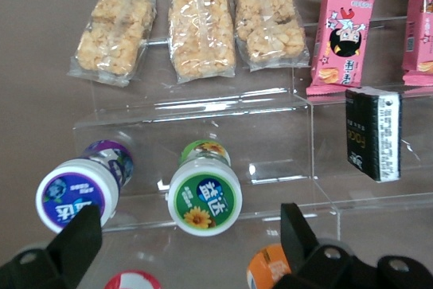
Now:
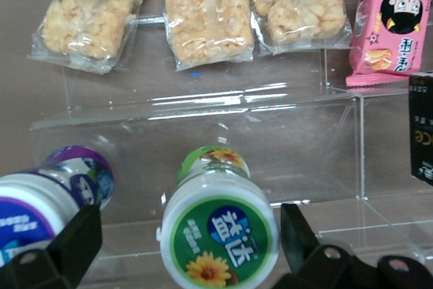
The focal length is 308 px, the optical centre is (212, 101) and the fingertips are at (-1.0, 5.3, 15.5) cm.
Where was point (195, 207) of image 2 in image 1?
[189, 179]
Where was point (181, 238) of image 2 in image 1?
[181, 198]
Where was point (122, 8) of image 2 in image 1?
[137, 35]
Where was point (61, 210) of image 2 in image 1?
[107, 181]
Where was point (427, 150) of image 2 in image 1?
[353, 144]
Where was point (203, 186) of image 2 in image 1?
[195, 166]
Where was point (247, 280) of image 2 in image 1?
[221, 224]
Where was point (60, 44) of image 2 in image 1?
[90, 64]
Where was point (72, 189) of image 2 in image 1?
[110, 169]
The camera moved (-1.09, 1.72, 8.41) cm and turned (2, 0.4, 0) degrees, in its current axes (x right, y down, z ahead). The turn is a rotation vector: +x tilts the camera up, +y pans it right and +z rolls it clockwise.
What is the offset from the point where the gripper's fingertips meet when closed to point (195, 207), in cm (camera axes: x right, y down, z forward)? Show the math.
Match in image 1: (189, 179)
Lens distortion: small
With the camera's turn undone = (189, 179) rotated by (-2, -0.4, 0) degrees = (187, 191)
Disparity in y = 191 − 207 = -16 px
Pixels from centre = 191 − 101 = 90 px
Depth = (focal length × move down − pixels from centre × move ahead) ÷ disparity = (308 × 1.72 − 90 × 8.41) ÷ (-16) = (529.76 − 756.9) ÷ (-16) = -227.14 ÷ (-16) = 14.2 cm
Right of the camera = (x − centre x) × depth ÷ focal length = (195 − 212) × 14.2 ÷ 308 = -0.8 cm
Down from the camera = (y − centre y) × depth ÷ focal length = (207 − 101) × 14.2 ÷ 308 = 4.9 cm
Offset = (right, down, depth) − fingertips = (-0.8, 4.9, 14.2) − (-1.0, 5.3, 15.5) = (0.2, -0.4, -1.3) cm
If I closed now, would that point be between the fingertips? yes
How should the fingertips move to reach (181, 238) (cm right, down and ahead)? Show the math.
Match in image 1: (181, 198)
Lens distortion: small
With the camera's turn undone = (181, 198) rotated by (-2, -0.4, 0) degrees = (178, 210)
Disparity in y = 210 − 238 = -28 px
Pixels from centre = 210 − 101 = 109 px
Depth = (focal length × move down − pixels from centre × move ahead) ÷ disparity = (308 × 1.72 − 109 × 8.41) ÷ (-28) = (529.76 − 916.69) ÷ (-28) = -386.93 ÷ (-28) = 13.8 cm
Right of the camera = (x − centre x) × depth ÷ focal length = (181 − 212) × 13.8 ÷ 308 = -1.4 cm
Down from the camera = (y − centre y) × depth ÷ focal length = (238 − 101) × 13.8 ÷ 308 = 6.1 cm
Offset = (right, down, depth) − fingertips = (-1.4, 6.1, 13.8) − (-1.0, 5.3, 15.5) = (-0.4, 0.8, -1.7) cm
If I closed now, would that point be between the fingertips? yes
